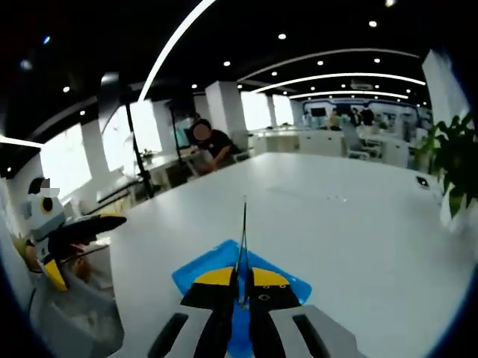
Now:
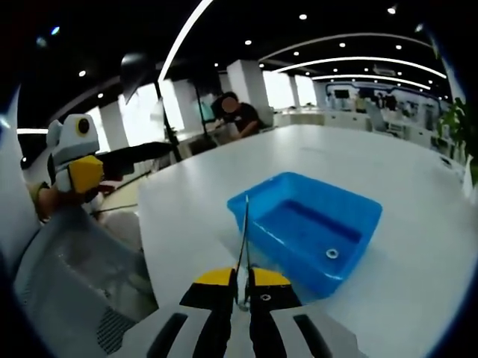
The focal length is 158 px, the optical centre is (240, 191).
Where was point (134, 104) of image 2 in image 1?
[112, 125]
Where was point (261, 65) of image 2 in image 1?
[239, 86]
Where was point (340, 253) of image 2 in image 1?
hidden
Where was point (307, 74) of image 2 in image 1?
[284, 93]
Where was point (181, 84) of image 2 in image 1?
[159, 105]
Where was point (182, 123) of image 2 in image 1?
[160, 145]
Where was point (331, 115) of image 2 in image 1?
[307, 136]
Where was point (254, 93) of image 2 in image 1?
[231, 114]
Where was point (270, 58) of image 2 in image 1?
[249, 79]
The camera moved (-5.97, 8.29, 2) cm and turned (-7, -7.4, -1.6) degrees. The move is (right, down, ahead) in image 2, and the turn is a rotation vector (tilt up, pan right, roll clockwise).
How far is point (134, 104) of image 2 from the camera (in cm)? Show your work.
In image 1: (112, 125)
Lens distortion: too large to triangulate
Estimated depth ~ 285.3 cm
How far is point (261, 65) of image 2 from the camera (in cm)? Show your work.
In image 1: (239, 86)
Lens distortion: too large to triangulate
Estimated depth ~ 355.0 cm
